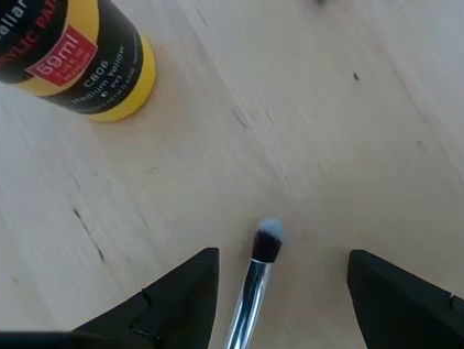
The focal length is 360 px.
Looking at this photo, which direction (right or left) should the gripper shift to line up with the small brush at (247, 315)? left
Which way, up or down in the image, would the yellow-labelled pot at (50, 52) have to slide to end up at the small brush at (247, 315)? down
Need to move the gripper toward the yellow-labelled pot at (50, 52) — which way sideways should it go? left
